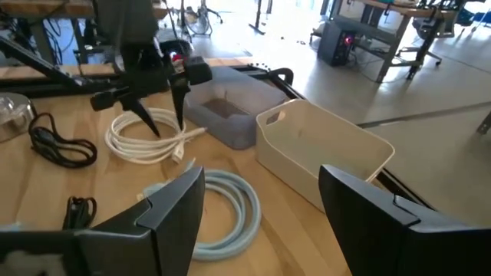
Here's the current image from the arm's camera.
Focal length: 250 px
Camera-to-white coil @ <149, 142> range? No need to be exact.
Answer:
43 centimetres
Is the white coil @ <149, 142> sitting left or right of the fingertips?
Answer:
left
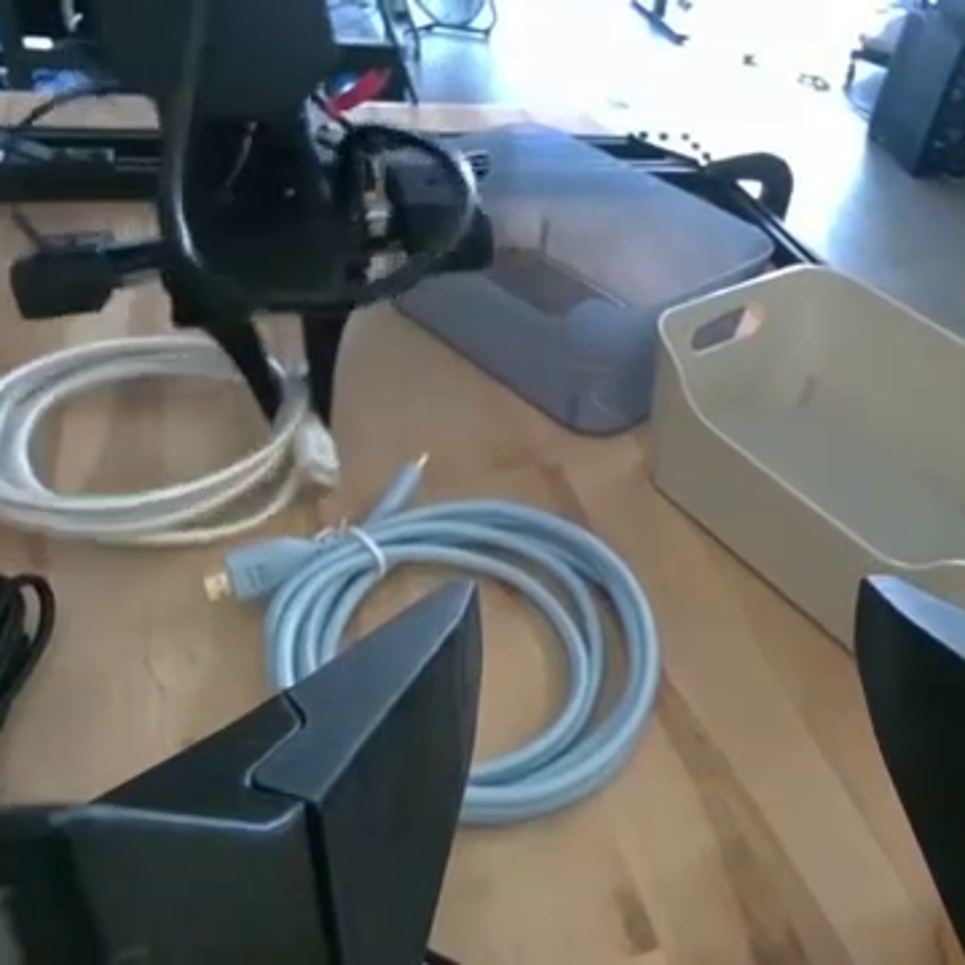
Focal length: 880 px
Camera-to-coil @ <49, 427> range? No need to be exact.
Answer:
39 centimetres
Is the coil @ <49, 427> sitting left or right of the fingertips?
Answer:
left
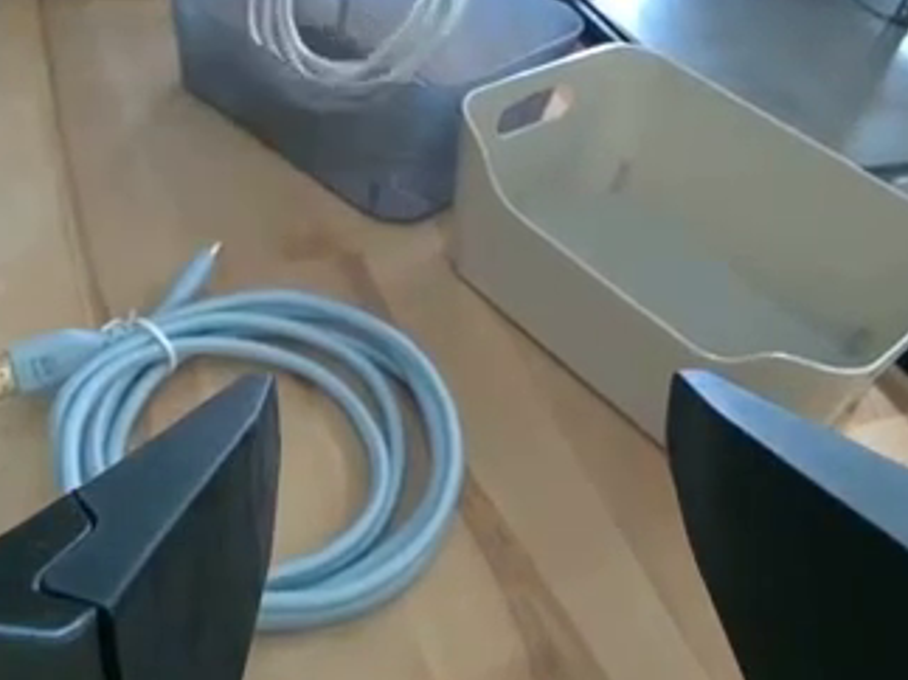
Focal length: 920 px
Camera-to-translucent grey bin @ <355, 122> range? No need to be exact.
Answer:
43 centimetres
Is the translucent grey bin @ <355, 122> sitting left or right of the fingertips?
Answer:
left
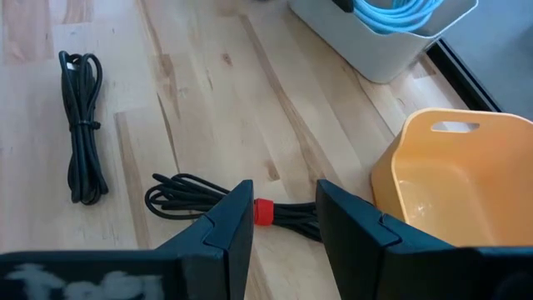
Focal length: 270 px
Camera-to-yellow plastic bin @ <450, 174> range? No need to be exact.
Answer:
29 centimetres
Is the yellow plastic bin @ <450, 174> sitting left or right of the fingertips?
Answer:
right
